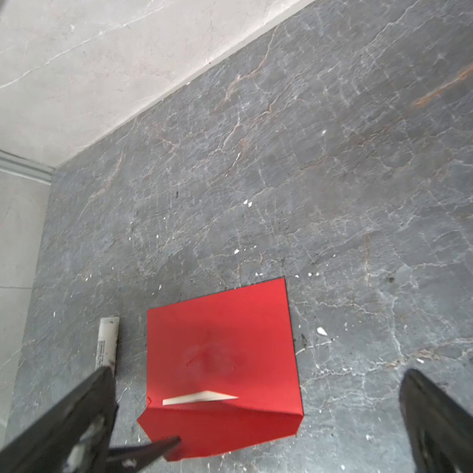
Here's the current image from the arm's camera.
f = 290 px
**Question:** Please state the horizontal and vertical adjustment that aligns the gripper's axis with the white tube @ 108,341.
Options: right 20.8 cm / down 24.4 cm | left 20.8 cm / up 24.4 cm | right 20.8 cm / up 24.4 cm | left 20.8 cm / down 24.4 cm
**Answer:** left 20.8 cm / down 24.4 cm

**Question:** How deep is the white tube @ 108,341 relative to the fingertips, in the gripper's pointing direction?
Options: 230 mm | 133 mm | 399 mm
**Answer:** 230 mm

